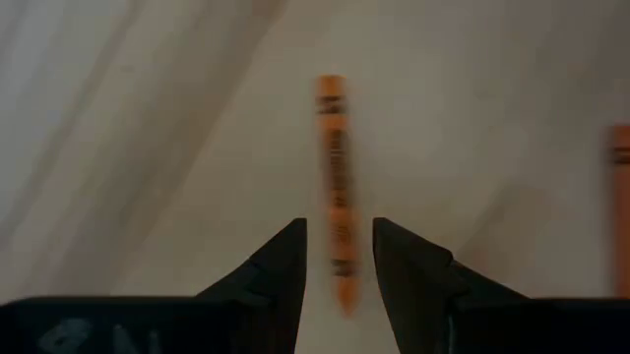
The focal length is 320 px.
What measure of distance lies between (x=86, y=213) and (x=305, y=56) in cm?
10.9

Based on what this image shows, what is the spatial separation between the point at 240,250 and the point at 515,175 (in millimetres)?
116

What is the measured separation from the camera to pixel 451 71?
128mm

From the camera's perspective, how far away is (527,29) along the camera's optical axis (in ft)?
0.417

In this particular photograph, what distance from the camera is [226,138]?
12.7cm

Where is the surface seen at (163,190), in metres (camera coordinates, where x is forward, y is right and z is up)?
(0.128, -0.062, -0.004)

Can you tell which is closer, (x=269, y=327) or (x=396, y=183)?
(x=269, y=327)

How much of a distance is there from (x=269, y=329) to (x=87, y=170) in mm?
118

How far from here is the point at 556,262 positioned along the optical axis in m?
0.132

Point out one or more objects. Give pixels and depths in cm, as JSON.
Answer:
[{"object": "orange crayon", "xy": [336, 187], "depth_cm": 12.8}]

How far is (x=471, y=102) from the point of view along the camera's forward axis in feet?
0.421

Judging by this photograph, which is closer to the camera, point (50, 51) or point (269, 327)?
point (269, 327)

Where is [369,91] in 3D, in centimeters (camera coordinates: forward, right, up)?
(12.8, 2.1, 3.5)

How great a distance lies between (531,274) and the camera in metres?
0.132

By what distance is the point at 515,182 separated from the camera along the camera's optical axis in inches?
5.12

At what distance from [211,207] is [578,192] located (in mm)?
151

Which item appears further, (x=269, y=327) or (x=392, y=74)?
(x=392, y=74)

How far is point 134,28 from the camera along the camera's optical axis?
4.93 inches
